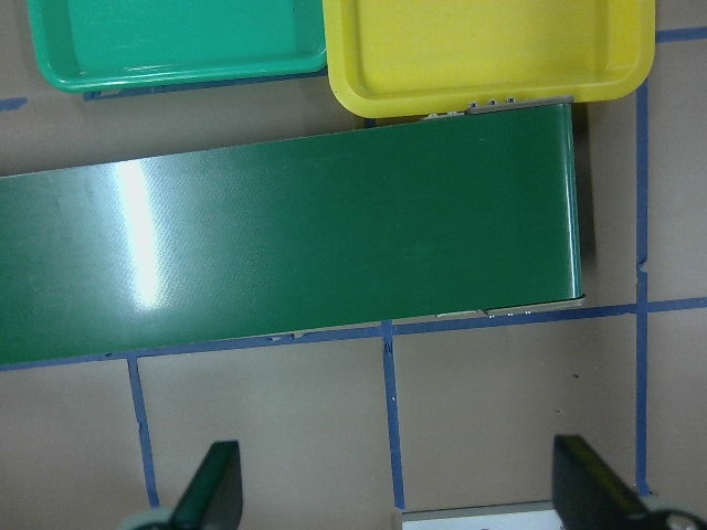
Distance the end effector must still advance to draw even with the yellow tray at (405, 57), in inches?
12.2 inches

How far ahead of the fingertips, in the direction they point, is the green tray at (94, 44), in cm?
30.8 centimeters

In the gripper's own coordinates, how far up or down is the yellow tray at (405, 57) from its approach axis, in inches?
Up: 8.0 inches

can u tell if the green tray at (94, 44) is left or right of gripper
Left

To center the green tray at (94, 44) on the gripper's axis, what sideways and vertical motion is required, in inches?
Left: 9.4 inches / up: 8.5 inches

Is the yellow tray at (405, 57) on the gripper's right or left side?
Right

